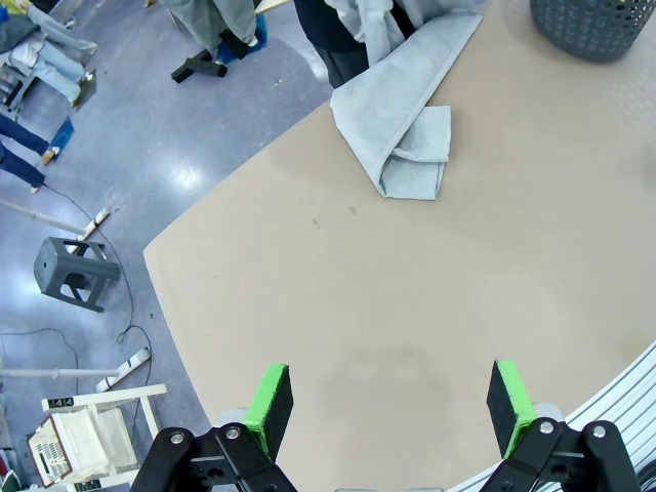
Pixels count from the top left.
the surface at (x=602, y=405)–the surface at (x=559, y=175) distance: 0.31m
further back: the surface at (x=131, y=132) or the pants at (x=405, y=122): The surface at (x=131, y=132)
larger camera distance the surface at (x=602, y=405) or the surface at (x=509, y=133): The surface at (x=509, y=133)
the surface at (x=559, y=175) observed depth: 0.43m
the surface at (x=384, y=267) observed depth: 0.49m
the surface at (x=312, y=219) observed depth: 0.54m
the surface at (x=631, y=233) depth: 0.38m
